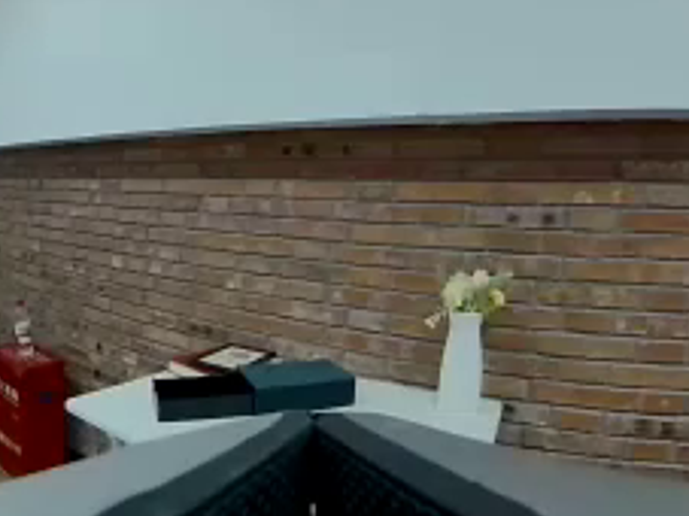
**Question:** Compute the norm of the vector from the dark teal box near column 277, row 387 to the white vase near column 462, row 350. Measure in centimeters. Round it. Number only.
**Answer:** 42

